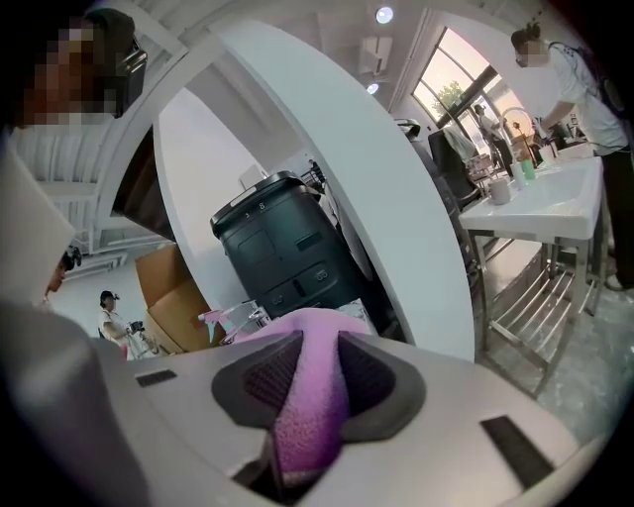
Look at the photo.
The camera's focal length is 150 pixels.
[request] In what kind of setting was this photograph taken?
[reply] It was taken indoors, in a bright room with white walls, ceiling lights and a large window.
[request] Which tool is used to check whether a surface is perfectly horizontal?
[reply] A spirit level.
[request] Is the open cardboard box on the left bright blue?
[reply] No, it is brown.
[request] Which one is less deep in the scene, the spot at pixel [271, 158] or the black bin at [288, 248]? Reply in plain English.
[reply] When the spot at pixel [271, 158] and the black bin at [288, 248] are compared by distance to the camera, the closer is the black bin at [288, 248].
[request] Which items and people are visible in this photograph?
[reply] A large black container, a cardboard box, a white sink on a metal stand, some bottles, a mug and several people are visible.
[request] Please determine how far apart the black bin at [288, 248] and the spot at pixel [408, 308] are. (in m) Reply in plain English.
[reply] The distance from the black bin at [288, 248] to the spot at pixel [408, 308] is 0.486 m.
